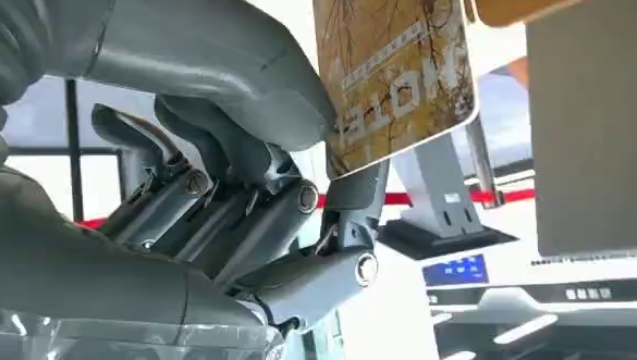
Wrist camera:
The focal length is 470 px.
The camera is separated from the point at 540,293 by 8.10 m.
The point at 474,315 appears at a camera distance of 9.08 m.
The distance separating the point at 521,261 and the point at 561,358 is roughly 2.06 m.
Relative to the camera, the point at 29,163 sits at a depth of 3.00 m.
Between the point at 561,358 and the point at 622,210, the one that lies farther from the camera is the point at 561,358.
